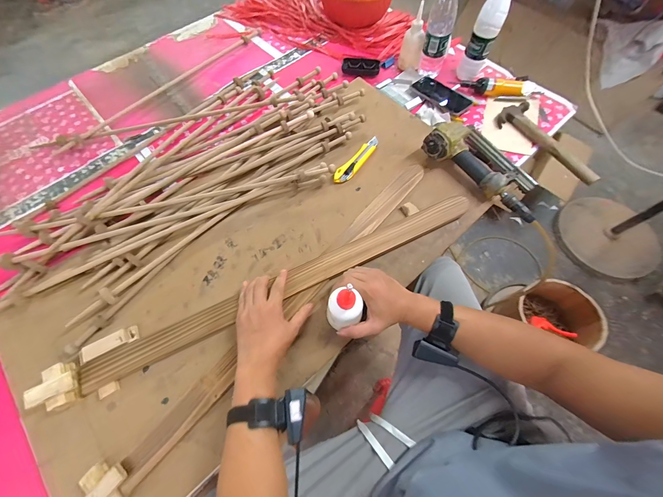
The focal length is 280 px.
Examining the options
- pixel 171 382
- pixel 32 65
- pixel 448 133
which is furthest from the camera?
pixel 32 65

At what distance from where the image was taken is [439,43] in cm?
69.1

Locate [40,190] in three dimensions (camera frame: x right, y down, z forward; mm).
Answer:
(-680, -137, 655)

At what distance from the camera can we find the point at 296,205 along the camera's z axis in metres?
0.619

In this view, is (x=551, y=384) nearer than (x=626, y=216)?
Yes

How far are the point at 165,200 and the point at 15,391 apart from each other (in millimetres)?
403

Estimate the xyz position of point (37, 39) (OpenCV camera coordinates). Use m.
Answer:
(-1.887, -1.338, 1.794)

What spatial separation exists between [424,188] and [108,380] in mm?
703

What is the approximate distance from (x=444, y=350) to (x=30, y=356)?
713mm

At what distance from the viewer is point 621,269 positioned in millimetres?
1048

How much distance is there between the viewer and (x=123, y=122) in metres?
0.736

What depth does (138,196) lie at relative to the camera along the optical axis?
0.591m

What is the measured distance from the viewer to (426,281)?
575mm

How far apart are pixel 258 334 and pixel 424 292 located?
0.335 meters

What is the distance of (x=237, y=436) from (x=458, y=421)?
36.0 cm

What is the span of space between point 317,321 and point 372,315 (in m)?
0.107

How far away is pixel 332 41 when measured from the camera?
849 mm

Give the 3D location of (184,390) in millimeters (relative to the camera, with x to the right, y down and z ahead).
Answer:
(-246, 238, 470)

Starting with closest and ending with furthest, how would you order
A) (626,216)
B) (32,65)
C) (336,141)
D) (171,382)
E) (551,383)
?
(551,383)
(171,382)
(336,141)
(626,216)
(32,65)

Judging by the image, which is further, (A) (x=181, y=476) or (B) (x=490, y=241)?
(B) (x=490, y=241)

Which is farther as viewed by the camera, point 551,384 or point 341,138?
point 341,138

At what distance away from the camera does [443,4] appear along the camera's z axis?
635 millimetres

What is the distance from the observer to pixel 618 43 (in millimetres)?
1192
